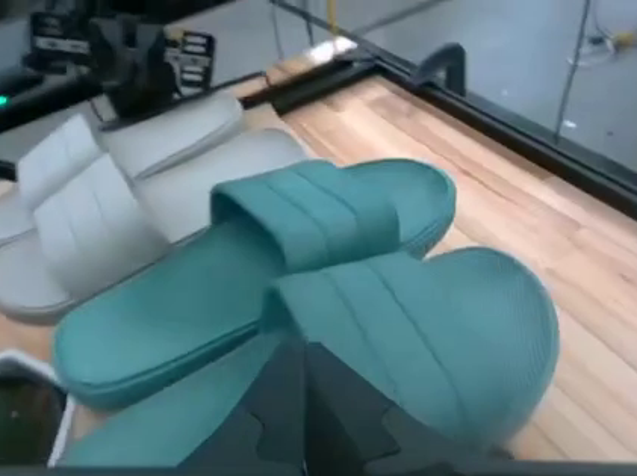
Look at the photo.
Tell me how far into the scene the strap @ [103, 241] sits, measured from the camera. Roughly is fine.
32 centimeters
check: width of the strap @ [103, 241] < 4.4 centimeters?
nope
